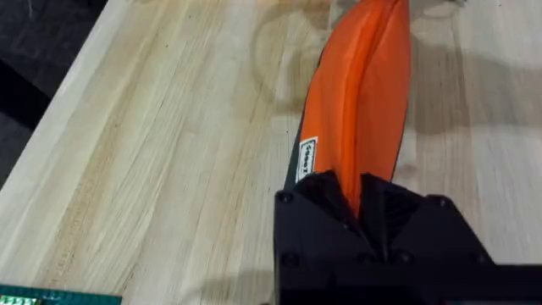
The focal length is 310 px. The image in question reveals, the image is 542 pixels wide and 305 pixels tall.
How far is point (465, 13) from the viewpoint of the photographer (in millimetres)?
332

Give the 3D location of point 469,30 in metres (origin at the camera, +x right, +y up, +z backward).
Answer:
(0.210, 0.130, -0.321)

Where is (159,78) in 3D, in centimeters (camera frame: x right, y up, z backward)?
(-12.7, 9.0, -35.9)

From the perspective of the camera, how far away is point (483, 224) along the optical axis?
23.8 centimetres

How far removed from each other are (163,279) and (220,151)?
4.85 inches

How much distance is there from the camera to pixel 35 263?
0.28 metres

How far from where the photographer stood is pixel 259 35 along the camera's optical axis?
36.5cm

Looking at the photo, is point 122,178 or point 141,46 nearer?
point 122,178

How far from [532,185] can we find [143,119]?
0.36 meters

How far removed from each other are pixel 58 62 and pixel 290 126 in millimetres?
1883

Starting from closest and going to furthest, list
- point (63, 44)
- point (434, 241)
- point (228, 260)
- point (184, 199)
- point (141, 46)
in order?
point (434, 241) → point (228, 260) → point (184, 199) → point (141, 46) → point (63, 44)

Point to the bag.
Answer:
(360,94)

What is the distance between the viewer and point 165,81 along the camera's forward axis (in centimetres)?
35.4

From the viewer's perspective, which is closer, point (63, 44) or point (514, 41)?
point (514, 41)

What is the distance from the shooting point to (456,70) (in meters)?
0.30

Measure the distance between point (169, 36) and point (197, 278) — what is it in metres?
0.29

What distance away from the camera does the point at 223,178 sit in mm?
289

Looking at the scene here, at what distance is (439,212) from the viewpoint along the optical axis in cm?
12.3
